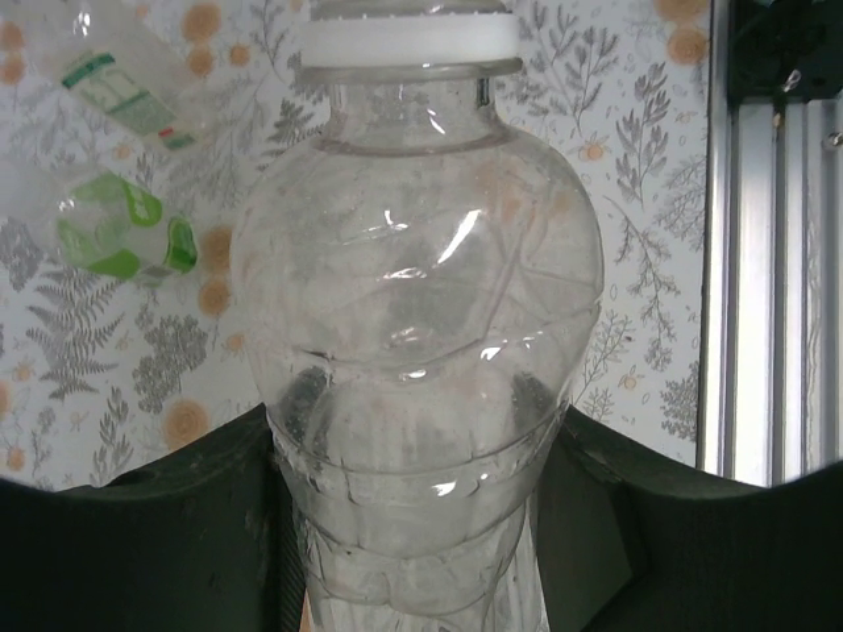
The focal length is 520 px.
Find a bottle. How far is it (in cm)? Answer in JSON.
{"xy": [88, 217], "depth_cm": 31.5}
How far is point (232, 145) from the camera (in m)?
0.441
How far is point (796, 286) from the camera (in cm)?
34.6
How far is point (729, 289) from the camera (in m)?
0.354
